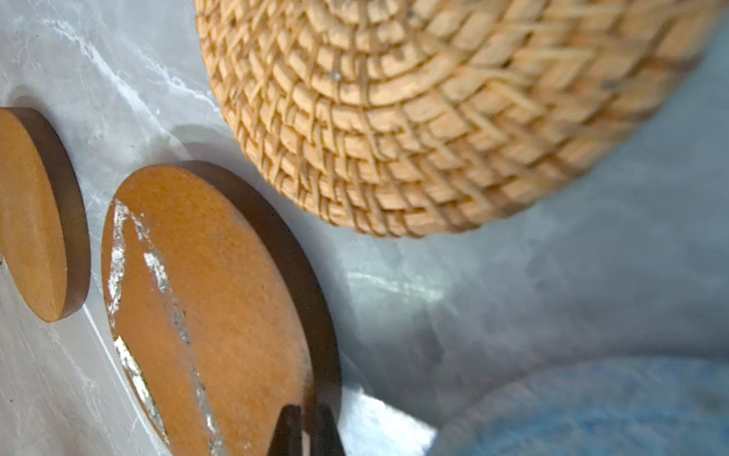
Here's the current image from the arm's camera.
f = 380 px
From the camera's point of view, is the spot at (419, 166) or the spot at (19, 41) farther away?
spot at (19, 41)
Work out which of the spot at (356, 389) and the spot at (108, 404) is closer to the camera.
spot at (356, 389)
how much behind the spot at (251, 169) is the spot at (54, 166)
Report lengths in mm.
52
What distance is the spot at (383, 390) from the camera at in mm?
99
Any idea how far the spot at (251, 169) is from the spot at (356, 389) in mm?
63
